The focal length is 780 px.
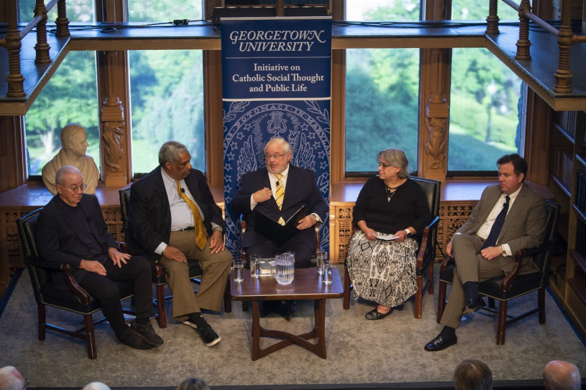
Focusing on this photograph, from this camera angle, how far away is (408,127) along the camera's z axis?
7.72 meters

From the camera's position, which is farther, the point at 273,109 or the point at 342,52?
the point at 342,52

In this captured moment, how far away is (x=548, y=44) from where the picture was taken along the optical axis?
646 cm

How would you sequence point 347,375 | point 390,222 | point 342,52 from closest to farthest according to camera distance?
point 347,375 → point 390,222 → point 342,52

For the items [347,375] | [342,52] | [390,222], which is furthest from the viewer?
[342,52]

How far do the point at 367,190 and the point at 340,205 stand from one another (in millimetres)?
819

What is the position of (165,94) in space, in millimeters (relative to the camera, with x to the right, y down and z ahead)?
(-1239, -977, 7570)

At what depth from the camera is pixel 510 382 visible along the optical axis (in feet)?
15.9

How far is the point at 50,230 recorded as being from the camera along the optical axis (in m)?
5.29

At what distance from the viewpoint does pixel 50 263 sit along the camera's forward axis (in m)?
5.27

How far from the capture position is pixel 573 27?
22.8ft

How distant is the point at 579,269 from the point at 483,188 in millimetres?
1493

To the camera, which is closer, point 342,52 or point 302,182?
point 302,182

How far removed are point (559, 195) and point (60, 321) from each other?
464cm

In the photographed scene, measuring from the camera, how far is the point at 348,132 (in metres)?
7.70

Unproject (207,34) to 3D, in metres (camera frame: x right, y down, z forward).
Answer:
(-0.72, -1.36, 6.57)

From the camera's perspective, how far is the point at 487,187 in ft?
19.2

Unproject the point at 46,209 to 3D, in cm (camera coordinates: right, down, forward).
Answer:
(-168, 10, 531)

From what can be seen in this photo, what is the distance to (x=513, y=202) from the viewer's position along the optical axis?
562 centimetres

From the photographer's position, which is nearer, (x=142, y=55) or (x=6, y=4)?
(x=6, y=4)

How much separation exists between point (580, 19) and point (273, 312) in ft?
12.9

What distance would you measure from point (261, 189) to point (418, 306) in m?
1.48

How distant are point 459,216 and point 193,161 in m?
2.63
